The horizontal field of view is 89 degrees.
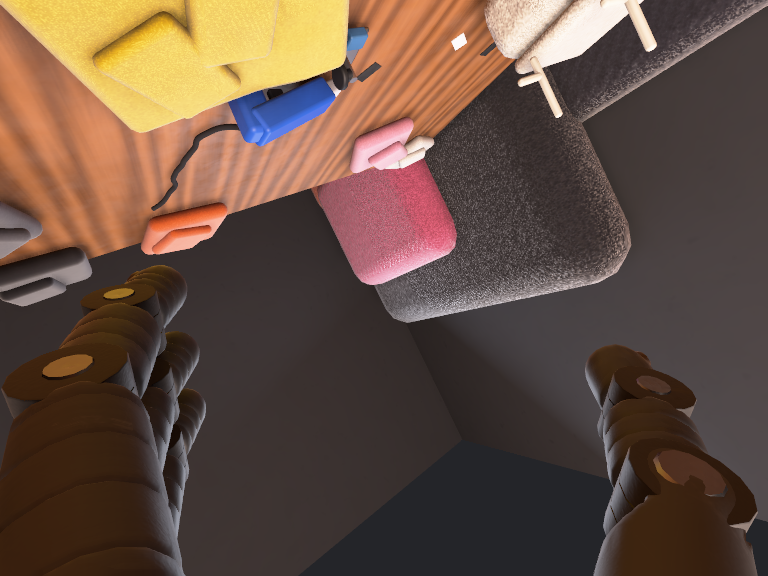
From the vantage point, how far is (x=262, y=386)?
2.275m

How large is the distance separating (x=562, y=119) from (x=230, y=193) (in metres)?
0.985

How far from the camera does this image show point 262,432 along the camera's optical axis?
2231 millimetres

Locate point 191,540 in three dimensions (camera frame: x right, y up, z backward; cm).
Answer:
(-97.8, -128.3, -199.7)

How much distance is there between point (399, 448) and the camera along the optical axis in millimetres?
2568

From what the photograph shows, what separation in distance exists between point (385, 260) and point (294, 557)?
1732mm

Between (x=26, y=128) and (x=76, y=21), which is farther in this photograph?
(x=26, y=128)

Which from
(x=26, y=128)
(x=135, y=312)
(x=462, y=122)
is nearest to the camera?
(x=135, y=312)

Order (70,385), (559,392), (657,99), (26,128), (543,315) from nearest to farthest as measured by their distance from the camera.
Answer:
(70,385) → (26,128) → (657,99) → (543,315) → (559,392)

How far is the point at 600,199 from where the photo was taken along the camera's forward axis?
118.8 cm

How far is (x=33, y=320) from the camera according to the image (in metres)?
1.885

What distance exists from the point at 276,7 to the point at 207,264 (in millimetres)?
2048

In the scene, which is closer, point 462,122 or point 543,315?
point 462,122

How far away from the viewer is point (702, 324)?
1219 millimetres

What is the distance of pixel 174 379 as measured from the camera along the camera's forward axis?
0.114 meters

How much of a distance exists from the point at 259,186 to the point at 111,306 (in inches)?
42.30

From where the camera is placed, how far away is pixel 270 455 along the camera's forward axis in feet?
7.307

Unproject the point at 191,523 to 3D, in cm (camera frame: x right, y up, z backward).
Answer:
(-98.4, -120.4, -201.0)

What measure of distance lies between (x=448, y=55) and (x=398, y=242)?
922 mm

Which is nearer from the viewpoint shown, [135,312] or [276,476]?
[135,312]

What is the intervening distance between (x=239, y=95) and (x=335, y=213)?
5.002ft

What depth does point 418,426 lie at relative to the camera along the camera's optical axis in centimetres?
265.4

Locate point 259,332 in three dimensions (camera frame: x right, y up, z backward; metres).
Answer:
(-0.735, -0.263, -2.321)
